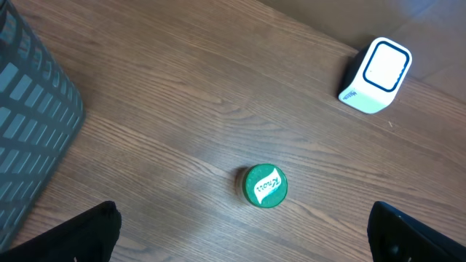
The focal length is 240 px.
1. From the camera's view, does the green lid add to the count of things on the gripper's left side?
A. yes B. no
B. no
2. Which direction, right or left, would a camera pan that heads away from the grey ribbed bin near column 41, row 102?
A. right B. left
A. right
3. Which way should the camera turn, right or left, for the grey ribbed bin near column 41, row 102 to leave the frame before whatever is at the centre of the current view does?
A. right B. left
A. right
